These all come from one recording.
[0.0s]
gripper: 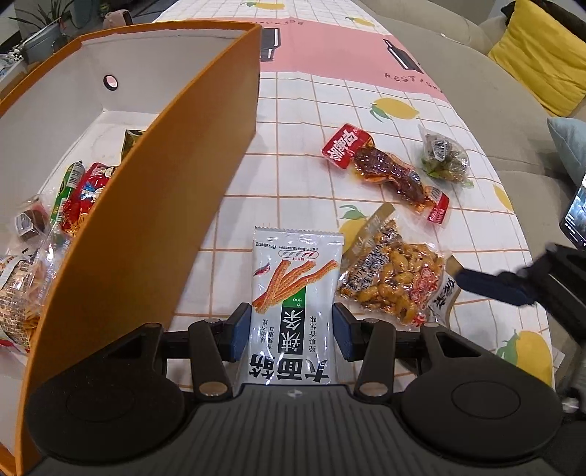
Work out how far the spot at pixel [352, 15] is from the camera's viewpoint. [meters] 0.529 m
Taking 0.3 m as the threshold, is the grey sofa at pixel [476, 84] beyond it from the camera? yes
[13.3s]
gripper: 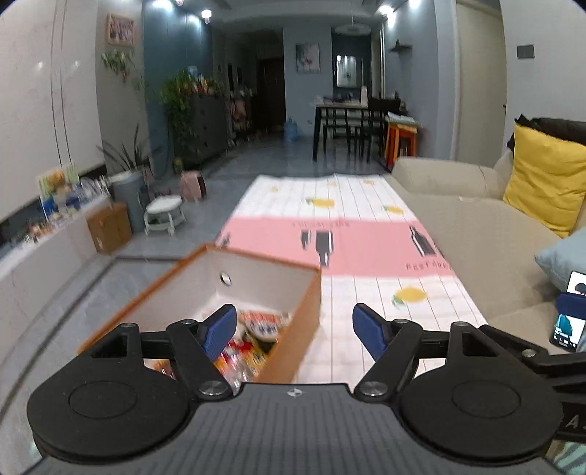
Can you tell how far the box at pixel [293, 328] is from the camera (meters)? 0.300 m
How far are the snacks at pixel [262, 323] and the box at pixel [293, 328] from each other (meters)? 0.098 m
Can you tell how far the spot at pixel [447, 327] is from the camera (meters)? 0.409 m
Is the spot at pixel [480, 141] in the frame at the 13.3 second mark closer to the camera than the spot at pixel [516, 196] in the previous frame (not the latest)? no
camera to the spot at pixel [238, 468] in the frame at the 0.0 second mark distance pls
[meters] 0.037 m
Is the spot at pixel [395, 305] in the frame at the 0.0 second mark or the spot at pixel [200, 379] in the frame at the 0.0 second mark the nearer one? the spot at pixel [200, 379] in the frame at the 0.0 second mark
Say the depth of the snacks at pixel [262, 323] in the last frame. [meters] 0.385 m
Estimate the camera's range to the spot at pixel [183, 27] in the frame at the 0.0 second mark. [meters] 0.157 m
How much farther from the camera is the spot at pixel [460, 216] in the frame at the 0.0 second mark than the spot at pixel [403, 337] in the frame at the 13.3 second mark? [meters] 0.158 m
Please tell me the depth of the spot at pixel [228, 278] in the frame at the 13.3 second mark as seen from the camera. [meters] 0.467 m
